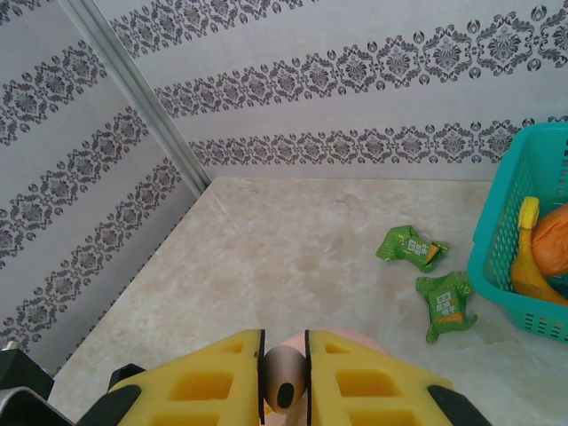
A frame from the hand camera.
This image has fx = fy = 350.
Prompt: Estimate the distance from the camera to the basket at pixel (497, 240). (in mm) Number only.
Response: 351

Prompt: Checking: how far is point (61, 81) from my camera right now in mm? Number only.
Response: 605

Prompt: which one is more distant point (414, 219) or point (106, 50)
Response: point (106, 50)

